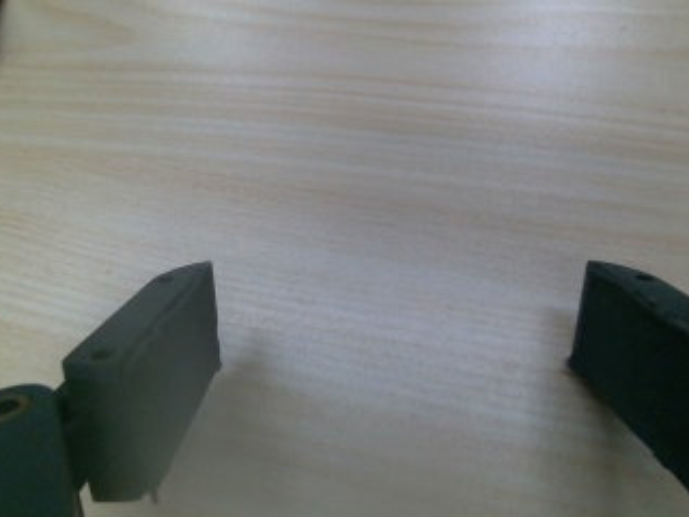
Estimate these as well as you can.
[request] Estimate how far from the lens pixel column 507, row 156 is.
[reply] about 131 mm
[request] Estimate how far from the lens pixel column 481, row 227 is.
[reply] about 122 mm
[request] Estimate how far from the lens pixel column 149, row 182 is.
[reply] about 137 mm
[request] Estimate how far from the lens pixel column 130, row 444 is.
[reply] about 64 mm
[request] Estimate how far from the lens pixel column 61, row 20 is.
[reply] about 173 mm
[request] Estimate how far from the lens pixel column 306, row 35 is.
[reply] about 158 mm
